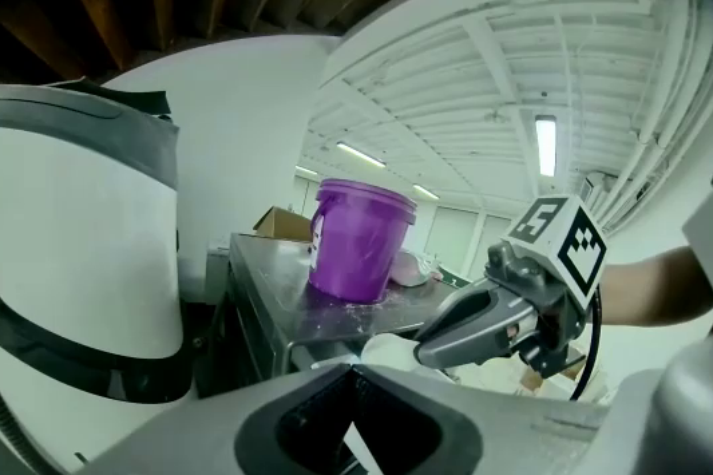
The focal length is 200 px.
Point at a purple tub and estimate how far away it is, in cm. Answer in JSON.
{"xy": [361, 222], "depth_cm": 26.6}
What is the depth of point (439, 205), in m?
6.207
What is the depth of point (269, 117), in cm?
127.8
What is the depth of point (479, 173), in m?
3.312
